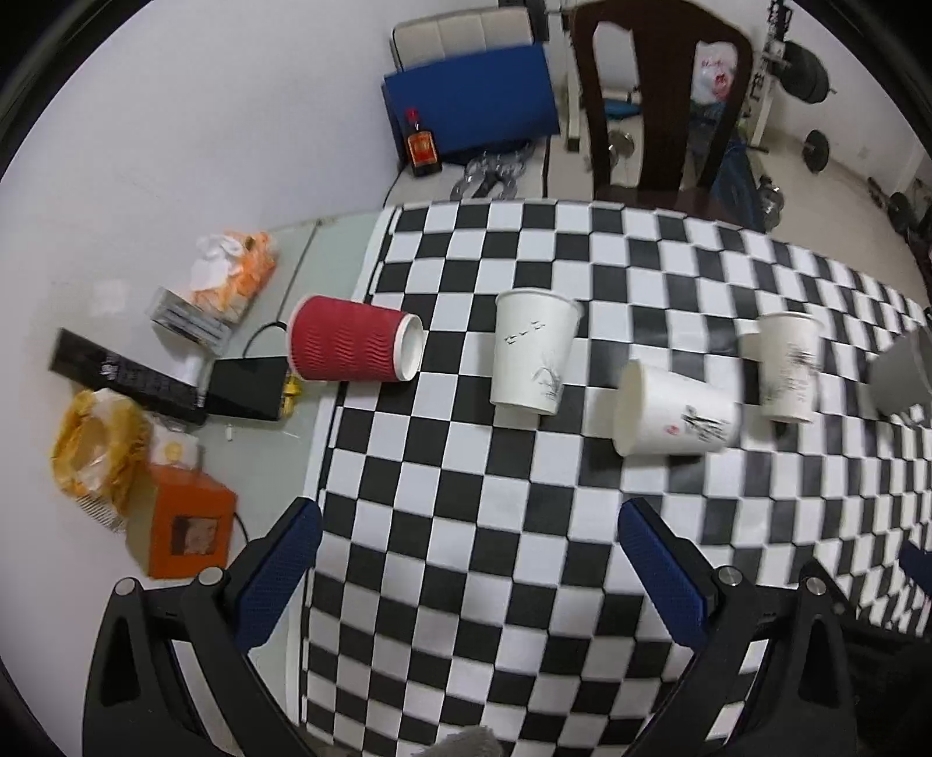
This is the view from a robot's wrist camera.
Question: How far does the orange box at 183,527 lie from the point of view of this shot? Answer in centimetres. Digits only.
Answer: 27.3

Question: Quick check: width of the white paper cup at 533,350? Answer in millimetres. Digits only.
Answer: 59

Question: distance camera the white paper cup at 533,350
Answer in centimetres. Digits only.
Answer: 25.9

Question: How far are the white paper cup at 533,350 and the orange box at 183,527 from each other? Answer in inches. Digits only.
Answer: 15.6

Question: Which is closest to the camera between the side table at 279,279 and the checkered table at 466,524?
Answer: checkered table

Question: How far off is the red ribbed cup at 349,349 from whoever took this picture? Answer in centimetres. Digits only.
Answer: 29.2

